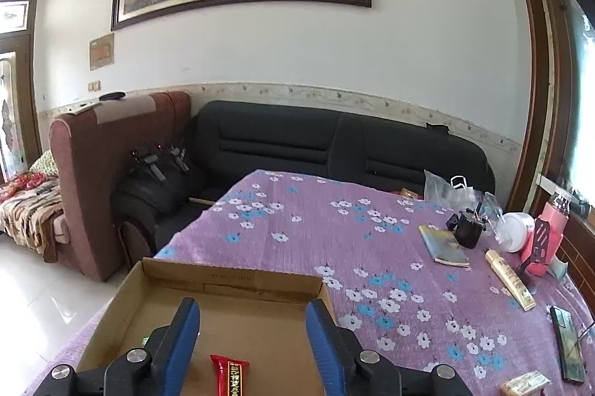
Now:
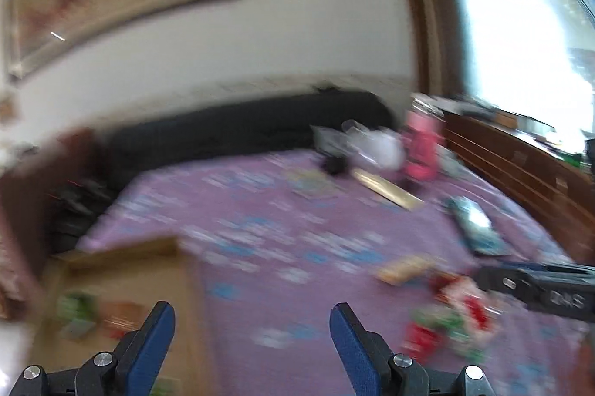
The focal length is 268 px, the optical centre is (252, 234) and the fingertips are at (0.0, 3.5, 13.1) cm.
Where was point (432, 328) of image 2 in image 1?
out of view
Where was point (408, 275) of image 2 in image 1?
[524, 394]
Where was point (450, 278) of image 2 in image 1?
out of view
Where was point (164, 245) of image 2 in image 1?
[300, 290]
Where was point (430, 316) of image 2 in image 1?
out of view
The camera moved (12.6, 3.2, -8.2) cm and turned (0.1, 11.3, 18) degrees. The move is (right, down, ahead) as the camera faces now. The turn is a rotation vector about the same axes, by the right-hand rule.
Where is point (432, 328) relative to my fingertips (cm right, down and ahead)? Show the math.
Match in image 1: out of view, so can't triangulate
Depth ≈ 20.5 cm
Right of the camera ≈ 17.5 cm
Down from the camera ≈ 9.1 cm
From the fingertips = (right, down, depth) - fingertips = (17.5, 9.1, 20.5) - (0.0, 3.5, 13.1) = (17.5, 5.6, 7.4) cm
Between the fingers? no
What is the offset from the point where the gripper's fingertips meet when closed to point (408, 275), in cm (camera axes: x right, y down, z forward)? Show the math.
Match in image 1: (524, 394)
Lens distortion: too large to triangulate
Depth ≈ 27.8 cm
Right of the camera ≈ 18.7 cm
Down from the camera ≈ 4.9 cm
From the fingertips = (right, down, depth) - fingertips = (18.7, 4.9, 27.8) - (0.0, 3.5, 13.1) = (18.7, 1.4, 14.7) cm
Between the fingers? no
